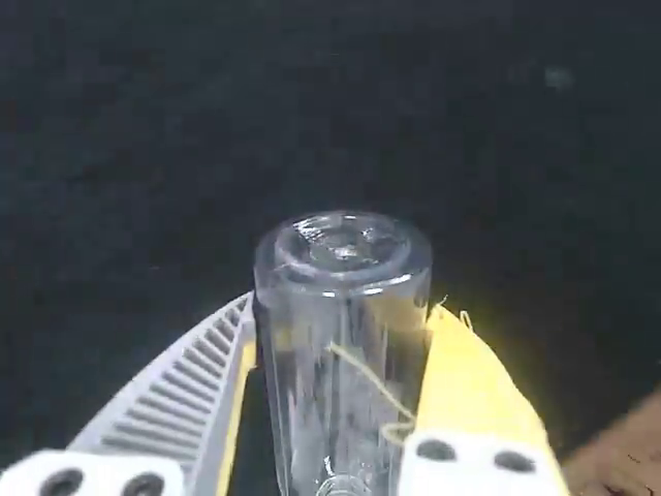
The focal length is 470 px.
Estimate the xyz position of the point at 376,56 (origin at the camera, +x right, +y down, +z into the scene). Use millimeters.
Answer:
(24, -77, 197)

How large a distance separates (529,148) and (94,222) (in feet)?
0.610

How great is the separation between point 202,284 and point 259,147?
2.35 inches

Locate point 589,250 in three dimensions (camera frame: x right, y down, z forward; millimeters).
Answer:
(126, 4, 219)

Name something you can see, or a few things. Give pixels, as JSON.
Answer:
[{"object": "clear bottle", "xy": [341, 342]}]

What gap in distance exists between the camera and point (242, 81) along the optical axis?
0.187 meters

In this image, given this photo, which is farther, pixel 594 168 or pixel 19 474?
pixel 594 168

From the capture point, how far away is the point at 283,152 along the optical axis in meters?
0.191

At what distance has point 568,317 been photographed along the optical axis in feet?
0.718

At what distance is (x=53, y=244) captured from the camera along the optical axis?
177 millimetres

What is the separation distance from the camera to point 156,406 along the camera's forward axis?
0.090 metres

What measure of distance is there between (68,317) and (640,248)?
0.834 feet

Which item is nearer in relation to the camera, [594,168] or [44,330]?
[44,330]

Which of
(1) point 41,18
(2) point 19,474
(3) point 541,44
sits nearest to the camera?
(2) point 19,474

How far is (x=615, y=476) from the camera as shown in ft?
0.714

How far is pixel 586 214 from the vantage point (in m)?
0.218

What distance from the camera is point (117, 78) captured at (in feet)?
0.585

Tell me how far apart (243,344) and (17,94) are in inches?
5.35
